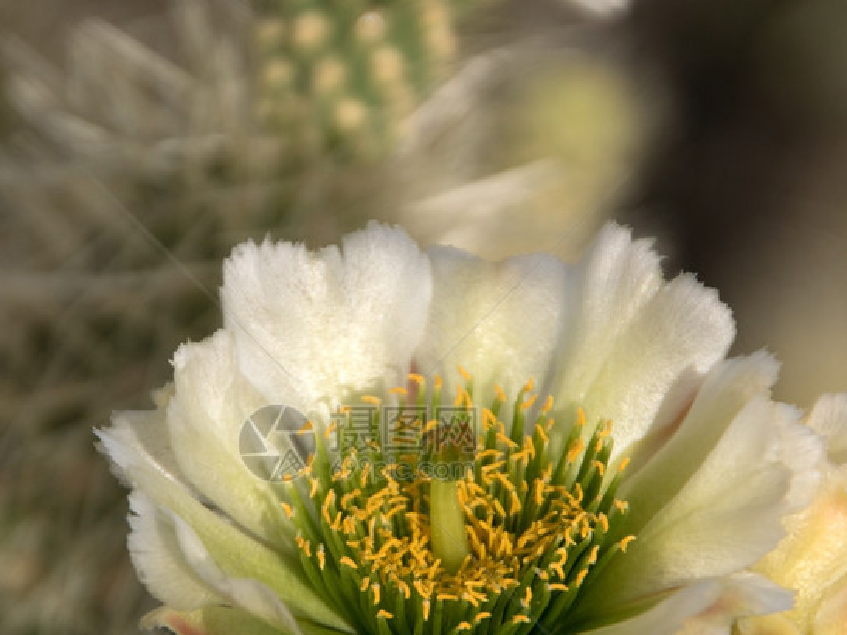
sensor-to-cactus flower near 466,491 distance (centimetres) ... 16.5
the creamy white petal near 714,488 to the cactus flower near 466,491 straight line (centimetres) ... 2.3
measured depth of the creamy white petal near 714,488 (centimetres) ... 15.2
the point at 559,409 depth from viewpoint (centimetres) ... 16.7
